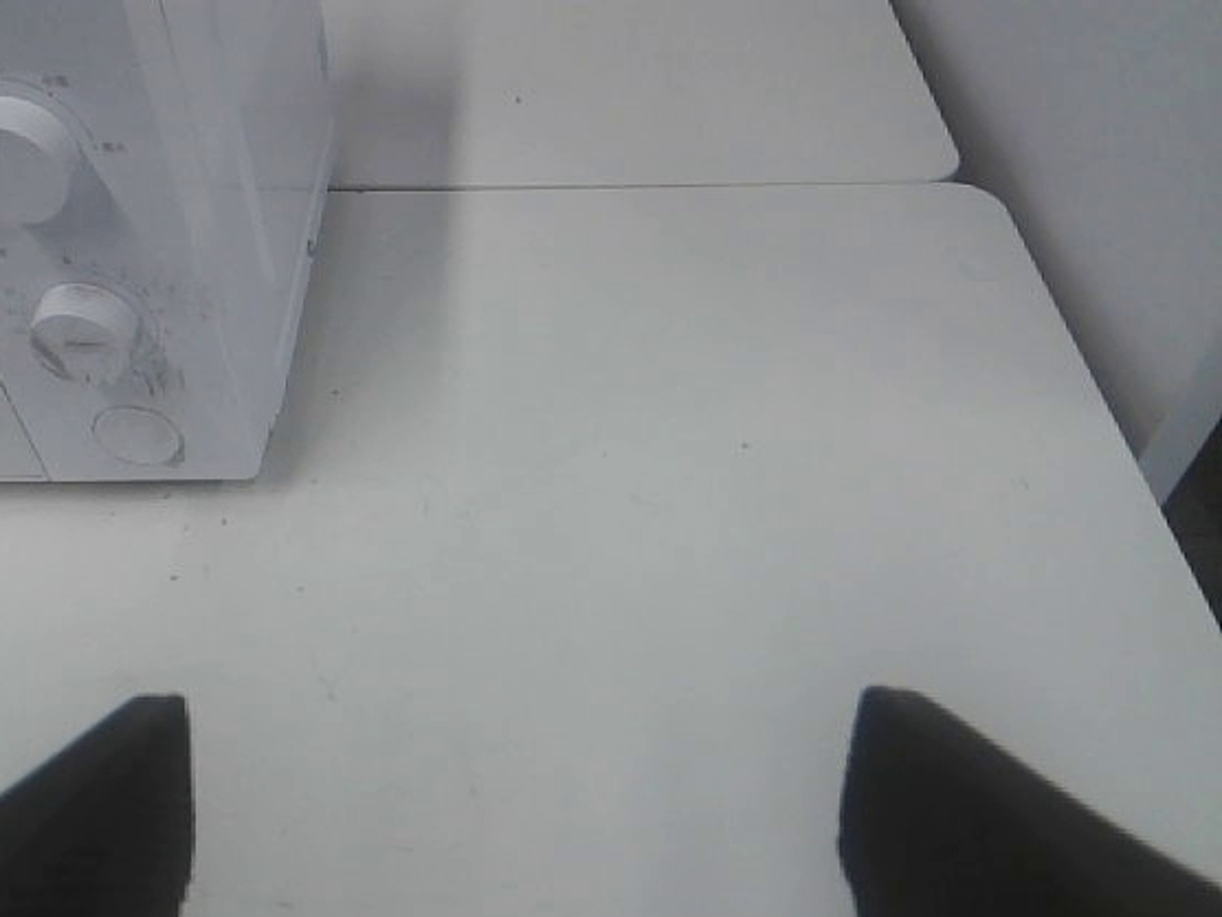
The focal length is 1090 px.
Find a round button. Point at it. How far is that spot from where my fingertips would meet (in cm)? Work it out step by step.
Where the fingertips would meet: at (519, 771), depth ≈ 12.0 cm
Round button: at (141, 432), depth ≈ 46.2 cm
Forward = object depth − fingertip depth = 46.2 − 12.0 = 34.2 cm
Right of the fingertips ≈ -15.8 cm
Down from the fingertips ≈ -5.4 cm
Straight-line distance = √(forward² + right² + down²) = √(34.2² + (-15.8)² + (-5.4)²) = 38.1 cm
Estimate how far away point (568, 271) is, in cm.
60.6
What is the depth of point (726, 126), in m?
0.697
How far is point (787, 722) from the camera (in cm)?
42.2
